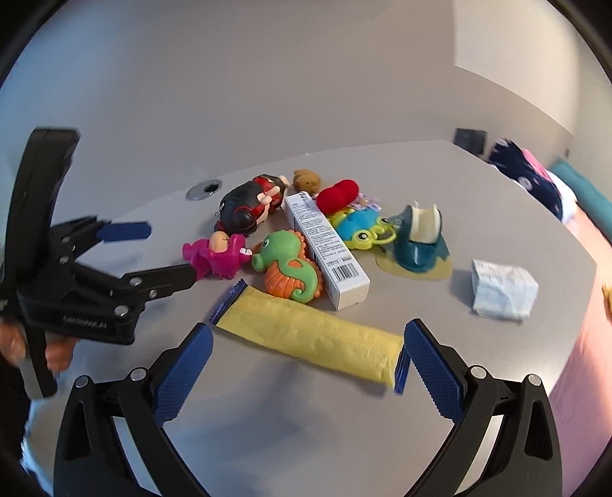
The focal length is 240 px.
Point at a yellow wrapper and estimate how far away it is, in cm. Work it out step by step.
Location: (314, 337)
Opposite edges: (303, 361), (320, 310)
Size in the image = √((320 − 303)² + (361 − 310)²) = 54 px
Real size ≈ 3.7 cm
Distance from the camera = focal length × real size ÷ size in the image = 240 × 3.7 ÷ 54 = 16.4 cm
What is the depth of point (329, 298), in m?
0.191
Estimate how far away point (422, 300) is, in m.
0.184
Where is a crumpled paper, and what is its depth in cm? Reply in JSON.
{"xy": [501, 293], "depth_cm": 15.4}
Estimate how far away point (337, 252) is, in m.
0.191
